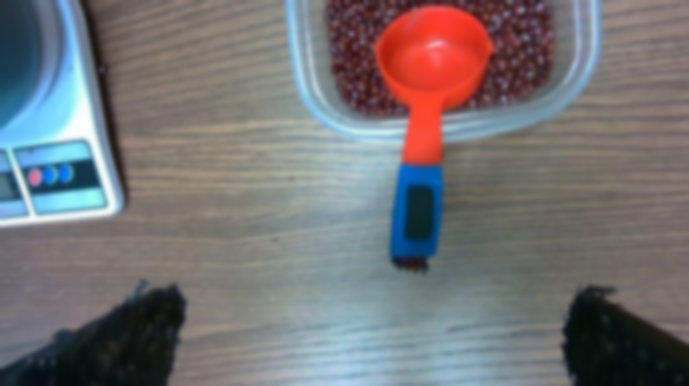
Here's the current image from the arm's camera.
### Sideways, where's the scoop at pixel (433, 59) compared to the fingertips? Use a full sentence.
Laterally, the scoop at pixel (433, 59) lies away from the gripper tips by 3.3 cm right.

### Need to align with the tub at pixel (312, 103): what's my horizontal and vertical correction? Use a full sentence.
Relative to where the gripper currently aims, the tub at pixel (312, 103) lies 3.7 cm left and 1.3 cm up.

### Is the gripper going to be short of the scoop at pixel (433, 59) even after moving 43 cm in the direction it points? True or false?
False.

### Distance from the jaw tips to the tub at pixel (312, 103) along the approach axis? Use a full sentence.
Ignoring sideways offset, the tub at pixel (312, 103) is ahead of the fingertips along the approach axis by 13.9 cm.

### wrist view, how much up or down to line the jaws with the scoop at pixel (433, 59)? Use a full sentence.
On the wrist cam picture, the scoop at pixel (433, 59) is away from where the fingers aim, vertically, by 3.0 cm up.

